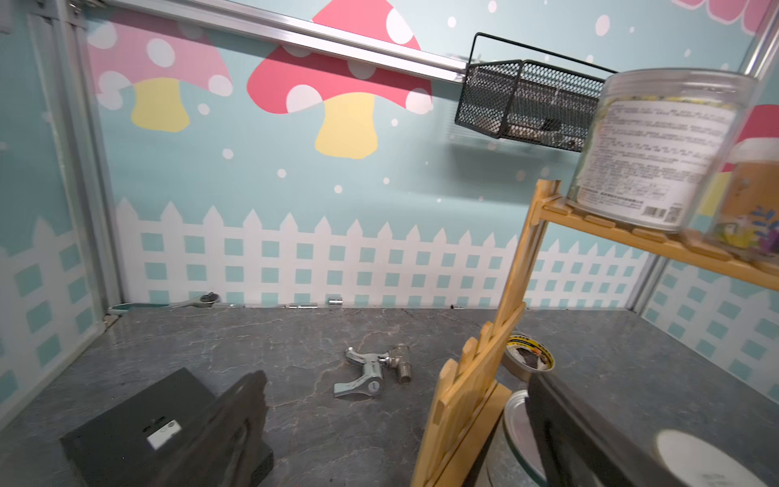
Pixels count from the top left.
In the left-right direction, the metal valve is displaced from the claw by 1.2 inches to the left.
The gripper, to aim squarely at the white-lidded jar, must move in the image up.
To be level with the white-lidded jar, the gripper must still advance 4.7 inches.
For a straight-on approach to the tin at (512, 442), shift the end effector 3.1 inches to the right and 4.3 inches down.
